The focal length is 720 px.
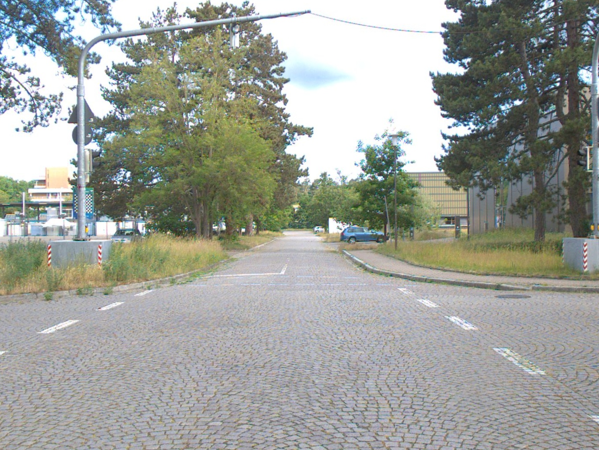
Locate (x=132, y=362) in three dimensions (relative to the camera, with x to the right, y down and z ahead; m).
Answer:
(-1.89, 1.48, 8.18)

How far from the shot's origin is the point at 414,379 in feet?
23.1

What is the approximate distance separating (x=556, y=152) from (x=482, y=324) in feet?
77.2

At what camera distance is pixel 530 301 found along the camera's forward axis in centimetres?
1411

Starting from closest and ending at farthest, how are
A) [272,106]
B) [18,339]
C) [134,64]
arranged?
1. [18,339]
2. [134,64]
3. [272,106]

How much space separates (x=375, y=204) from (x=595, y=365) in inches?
1429

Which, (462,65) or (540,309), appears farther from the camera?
(462,65)

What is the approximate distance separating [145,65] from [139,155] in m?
7.07

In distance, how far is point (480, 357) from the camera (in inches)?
320

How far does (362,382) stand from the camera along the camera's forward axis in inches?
273

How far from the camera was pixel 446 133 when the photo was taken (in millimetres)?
37043

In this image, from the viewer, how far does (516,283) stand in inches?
757

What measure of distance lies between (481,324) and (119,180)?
174ft

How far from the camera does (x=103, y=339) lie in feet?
32.6

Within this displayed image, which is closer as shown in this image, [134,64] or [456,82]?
[456,82]

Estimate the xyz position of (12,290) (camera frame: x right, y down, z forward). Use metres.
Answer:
(-6.24, 1.36, 15.61)

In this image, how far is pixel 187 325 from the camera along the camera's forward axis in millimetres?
11105

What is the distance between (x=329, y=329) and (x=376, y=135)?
123 ft

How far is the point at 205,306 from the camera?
13690 millimetres

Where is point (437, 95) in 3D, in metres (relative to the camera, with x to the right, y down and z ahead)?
(7.40, -6.64, 38.81)

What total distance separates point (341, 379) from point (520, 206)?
1047 inches

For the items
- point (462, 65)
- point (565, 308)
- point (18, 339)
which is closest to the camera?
point (18, 339)

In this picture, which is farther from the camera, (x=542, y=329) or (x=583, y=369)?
(x=542, y=329)
